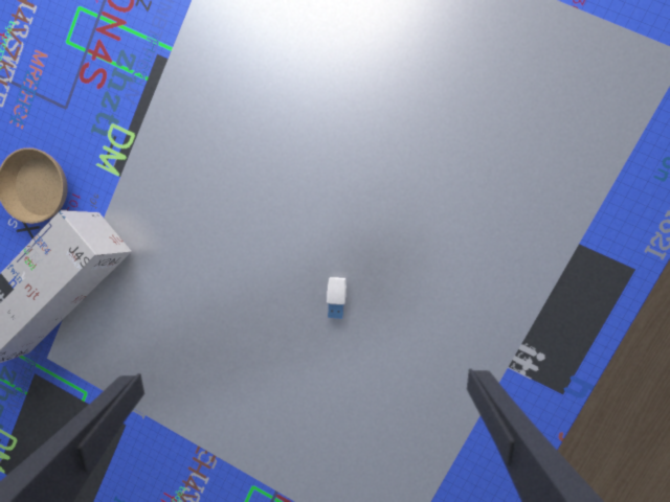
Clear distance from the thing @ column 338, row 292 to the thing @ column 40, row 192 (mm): 238
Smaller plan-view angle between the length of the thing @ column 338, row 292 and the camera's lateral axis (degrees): 87
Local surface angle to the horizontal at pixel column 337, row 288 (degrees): 2
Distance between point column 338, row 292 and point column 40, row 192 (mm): 279
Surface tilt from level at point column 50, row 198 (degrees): 0
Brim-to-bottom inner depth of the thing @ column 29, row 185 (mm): 11
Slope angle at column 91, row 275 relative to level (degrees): 90
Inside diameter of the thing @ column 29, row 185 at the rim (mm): 61
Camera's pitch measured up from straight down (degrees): 8
